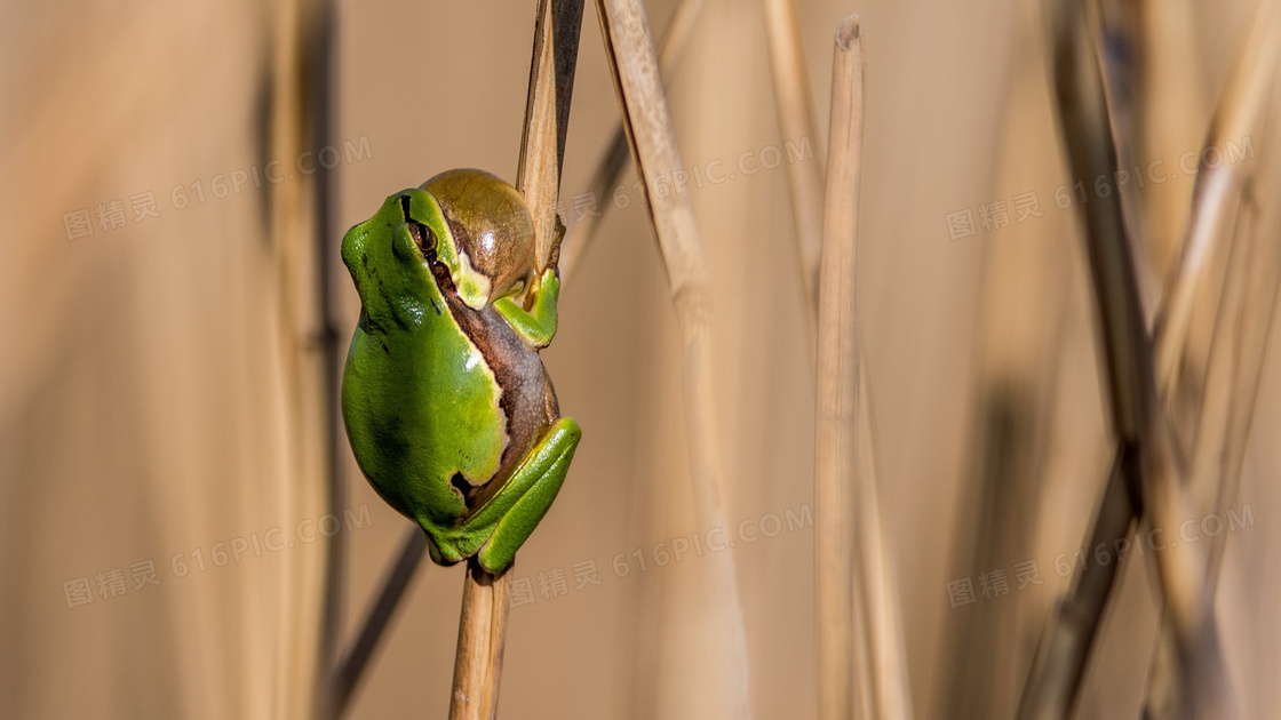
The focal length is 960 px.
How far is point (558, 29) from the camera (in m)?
0.105
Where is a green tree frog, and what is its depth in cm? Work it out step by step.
Pixel: (458, 366)
Edges: (435, 177), (480, 565)
Span in the image = √((480 − 435)² + (565 − 177)²) = 391 px
Real span ≈ 4.2 cm
Distance = focal length × real span ÷ span in the image = 960 × 4.2 ÷ 391 = 10.3 cm
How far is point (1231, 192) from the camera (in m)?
0.130
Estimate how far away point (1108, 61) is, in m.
0.139
